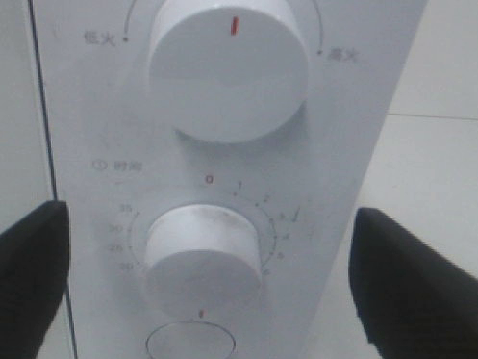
Where do I need to move, side to side and up and down, to be pointing at the round button at [192, 344]?
A. left: 0.01 m and down: 0.08 m
B. left: 0.01 m and up: 0.08 m
A
Seen from my wrist camera, is the larger power knob at [227, 60] above or below my line, and how far?
A. down: 0.05 m
B. up: 0.05 m
B
At what distance from the camera does the round button at [192, 344] appear?
A. 0.19 m
B. 0.11 m
A
Estimate the distance between the camera and the larger power knob at [227, 60].
A. 0.10 m
B. 0.03 m
C. 0.05 m
A
